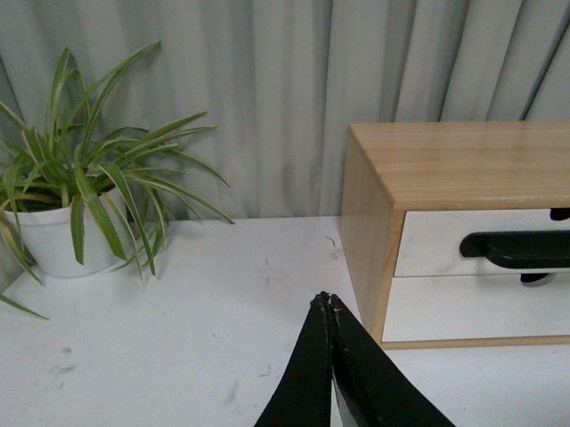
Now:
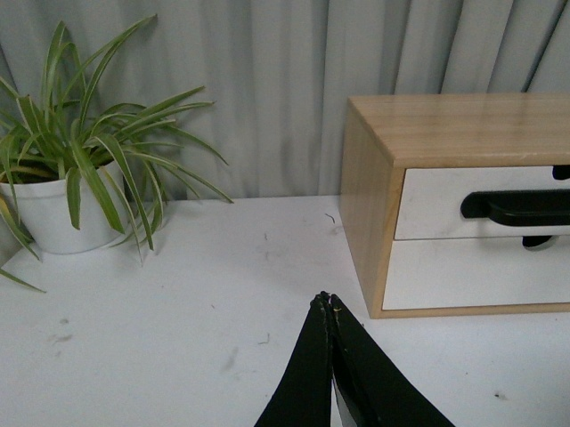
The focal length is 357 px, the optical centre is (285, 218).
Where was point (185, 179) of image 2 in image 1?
[187, 201]
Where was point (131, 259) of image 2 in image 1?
[133, 283]
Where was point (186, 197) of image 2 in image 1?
[188, 217]
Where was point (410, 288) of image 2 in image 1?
[409, 322]
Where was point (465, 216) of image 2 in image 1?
[464, 255]
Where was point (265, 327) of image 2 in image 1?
[266, 358]
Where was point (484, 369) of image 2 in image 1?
[483, 405]
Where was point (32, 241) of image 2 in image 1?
[34, 264]
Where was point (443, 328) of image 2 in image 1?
[442, 361]
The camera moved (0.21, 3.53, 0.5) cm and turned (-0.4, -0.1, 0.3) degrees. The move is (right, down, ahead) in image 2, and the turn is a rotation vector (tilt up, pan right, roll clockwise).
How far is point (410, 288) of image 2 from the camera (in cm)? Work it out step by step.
Match in image 1: (409, 322)
Lens distortion: small
Corrected for the turn = (409, 322) rotated by (0.4, 0.1, -0.3) degrees = (410, 319)
Disparity in y = 319 - 288 = 31 px
Pixels from centre = 319 - 218 = 101 px
Depth = (focal length × move down - pixels from centre × move ahead) / disparity = (357 × 3.53 - 101 × 0.5) / 31 = (1260.21 - 50.5) / 31 = 1209.71 / 31 = 39.0 cm
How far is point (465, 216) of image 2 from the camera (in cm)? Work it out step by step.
Match in image 1: (464, 255)
Lens distortion: small
Corrected for the turn = (464, 255) rotated by (0.4, 0.1, -0.3) degrees = (465, 252)
Disparity in y = 252 - 216 = 36 px
Pixels from centre = 252 - 218 = 34 px
Depth = (focal length × move down - pixels from centre × move ahead) / disparity = (357 × 3.53 - 34 × 0.5) / 36 = (1260.21 - 17) / 36 = 1243.21 / 36 = 34.5 cm
